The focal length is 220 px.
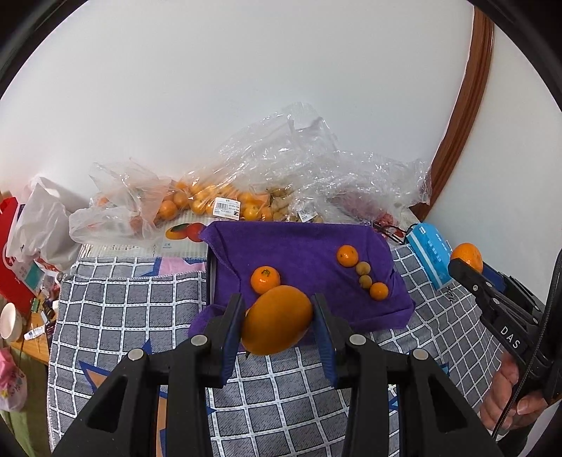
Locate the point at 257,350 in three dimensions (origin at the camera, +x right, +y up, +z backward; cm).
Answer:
(-1.0, -5.5, -10.3)

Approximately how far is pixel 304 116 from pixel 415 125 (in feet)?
1.09

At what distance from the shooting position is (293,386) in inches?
9.34

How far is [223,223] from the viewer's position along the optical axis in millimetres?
364

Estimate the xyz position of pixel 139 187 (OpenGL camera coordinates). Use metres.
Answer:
(-0.216, 0.089, -0.281)

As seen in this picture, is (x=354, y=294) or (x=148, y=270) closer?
(x=148, y=270)

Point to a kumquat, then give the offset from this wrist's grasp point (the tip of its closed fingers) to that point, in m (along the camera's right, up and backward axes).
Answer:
(379, 290), offset (0.173, -0.043, -0.201)

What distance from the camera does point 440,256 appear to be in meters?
0.37

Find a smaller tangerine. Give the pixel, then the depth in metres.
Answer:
(347, 256), 0.372 metres

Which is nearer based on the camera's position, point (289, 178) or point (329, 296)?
point (329, 296)

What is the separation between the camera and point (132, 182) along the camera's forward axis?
0.26 meters

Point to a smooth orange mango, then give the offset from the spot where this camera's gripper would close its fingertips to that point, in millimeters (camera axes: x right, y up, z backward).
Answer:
(277, 319), offset (0, -1, 30)

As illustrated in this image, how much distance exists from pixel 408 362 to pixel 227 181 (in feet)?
1.31

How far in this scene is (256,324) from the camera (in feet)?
0.33

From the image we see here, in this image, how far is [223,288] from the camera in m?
0.31

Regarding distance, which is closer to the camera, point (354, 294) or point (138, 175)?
point (138, 175)

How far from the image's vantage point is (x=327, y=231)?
41.1 cm

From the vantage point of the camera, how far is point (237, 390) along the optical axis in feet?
0.72

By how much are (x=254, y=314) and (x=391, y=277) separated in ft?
1.11

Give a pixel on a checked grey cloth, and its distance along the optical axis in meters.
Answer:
[132,298], 0.270 meters

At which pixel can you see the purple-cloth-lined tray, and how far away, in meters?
(309,246), 0.402 meters
